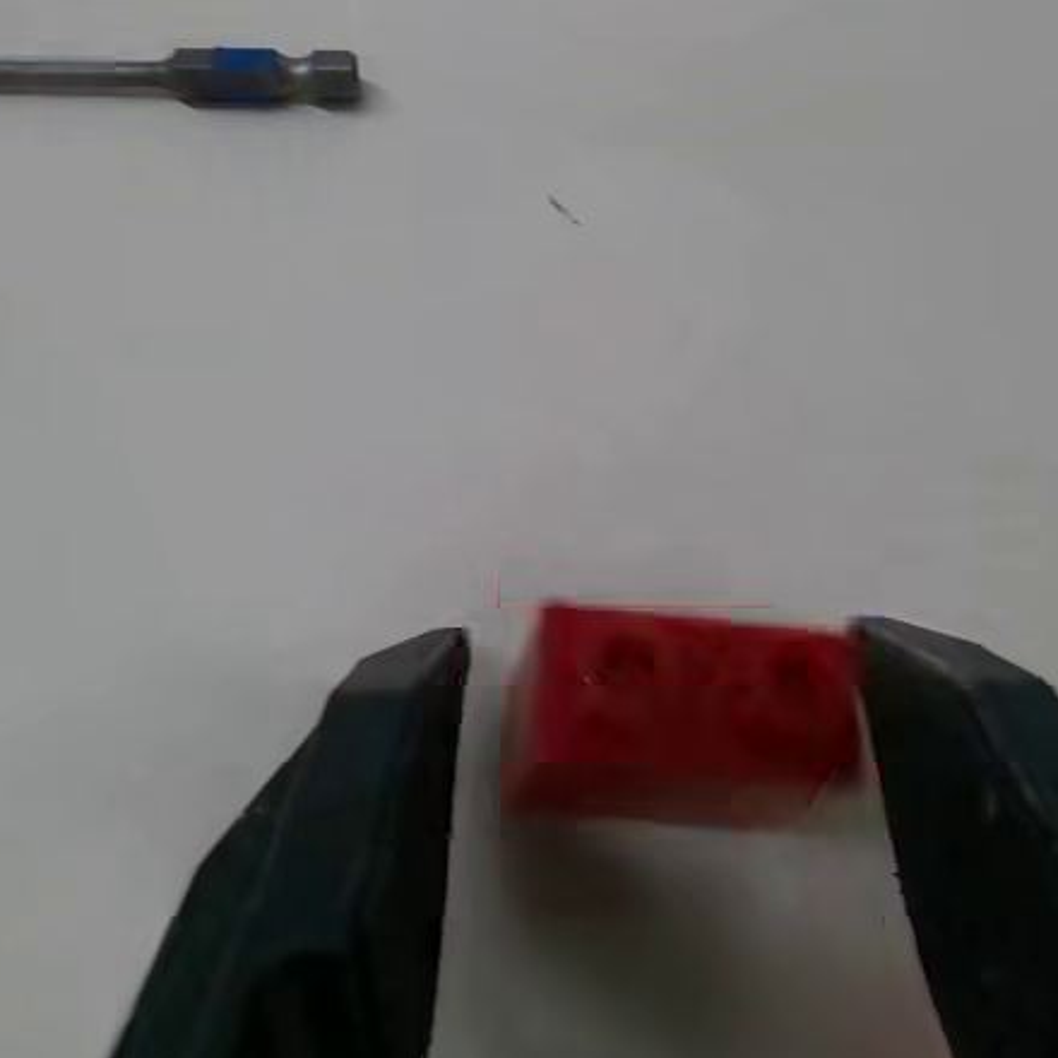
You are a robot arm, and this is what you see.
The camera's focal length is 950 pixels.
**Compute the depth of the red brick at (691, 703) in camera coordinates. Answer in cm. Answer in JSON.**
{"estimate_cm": 9.4}

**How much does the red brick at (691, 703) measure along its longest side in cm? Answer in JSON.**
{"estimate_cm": 3.4}

